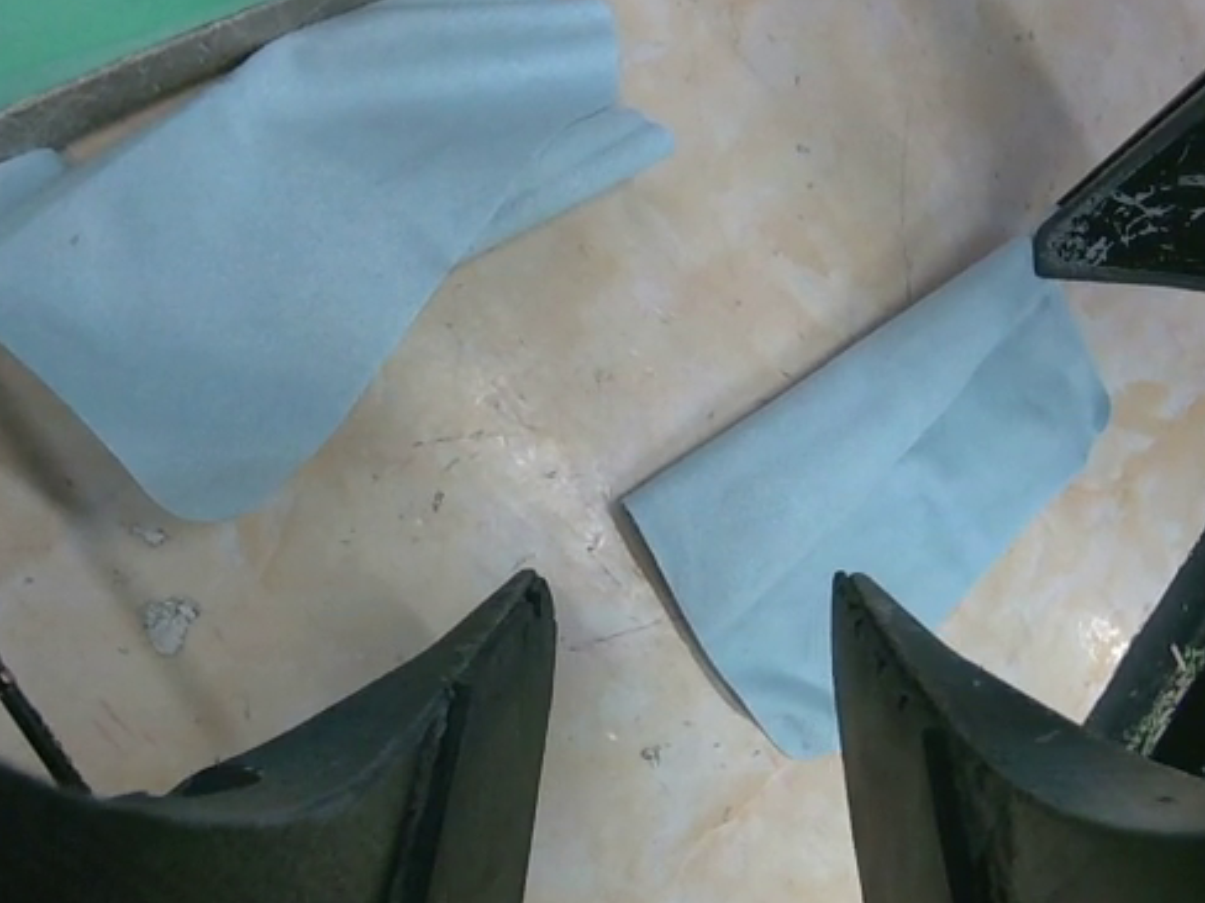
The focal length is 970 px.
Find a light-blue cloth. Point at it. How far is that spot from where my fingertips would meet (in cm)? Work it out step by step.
Where the fingertips would meet: at (693, 599), depth: about 14.9 cm
Light-blue cloth: at (907, 460), depth: about 22.8 cm
Forward = object depth - fingertip depth = 22.8 - 14.9 = 7.9 cm
Right of the fingertips: about 5.1 cm
Down from the fingertips: about -2.3 cm
Total distance = sqrt(forward^2 + right^2 + down^2) = sqrt(7.9^2 + 5.1^2 + (-2.3)^2) = 9.7 cm
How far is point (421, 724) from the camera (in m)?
0.09
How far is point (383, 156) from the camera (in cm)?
16.9
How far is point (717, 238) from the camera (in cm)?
21.0
